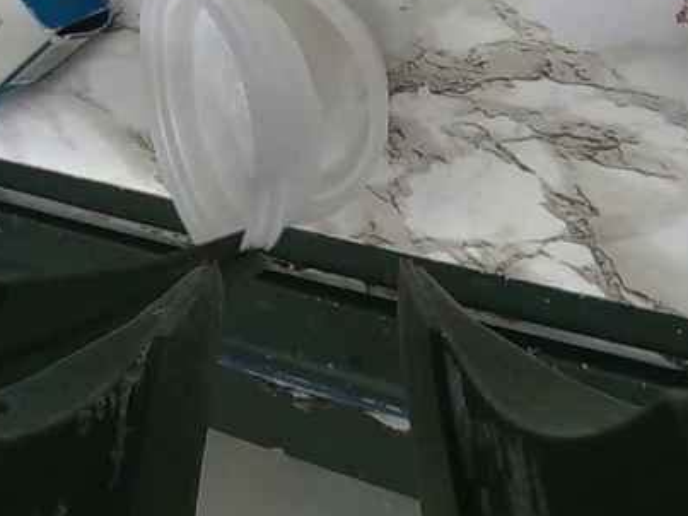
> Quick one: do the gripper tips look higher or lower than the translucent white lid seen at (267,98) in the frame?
lower
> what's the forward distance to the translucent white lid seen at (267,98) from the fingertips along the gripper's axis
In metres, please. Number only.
0.057
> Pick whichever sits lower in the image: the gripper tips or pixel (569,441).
pixel (569,441)
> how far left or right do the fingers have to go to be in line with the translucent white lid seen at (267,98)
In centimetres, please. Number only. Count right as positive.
-1.2
